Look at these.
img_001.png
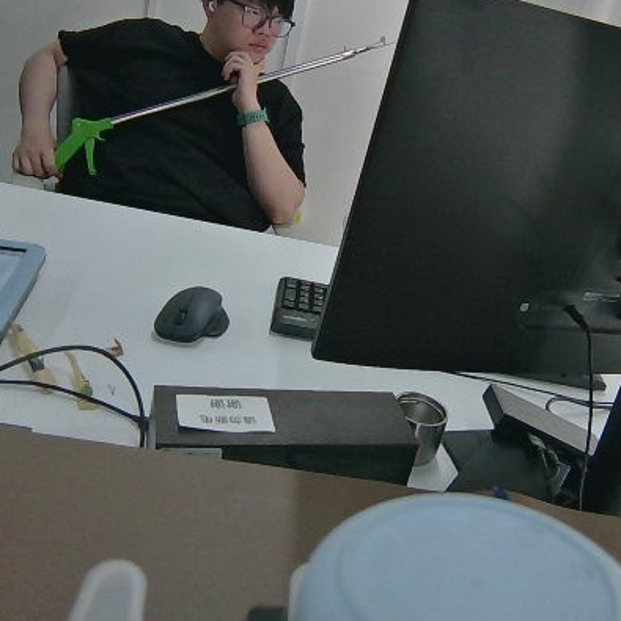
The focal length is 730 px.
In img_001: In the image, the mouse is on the left.
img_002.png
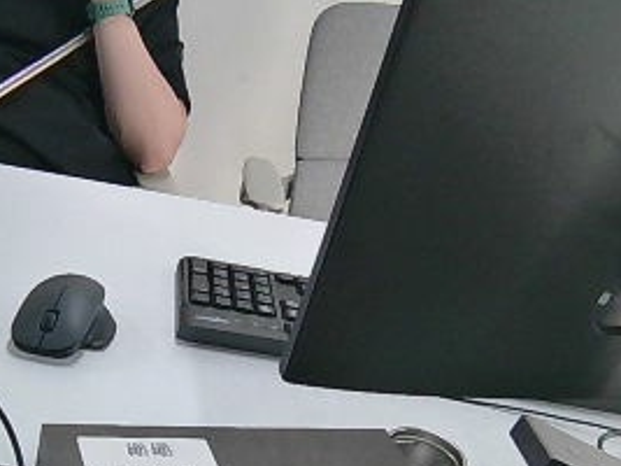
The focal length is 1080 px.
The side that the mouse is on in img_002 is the left.
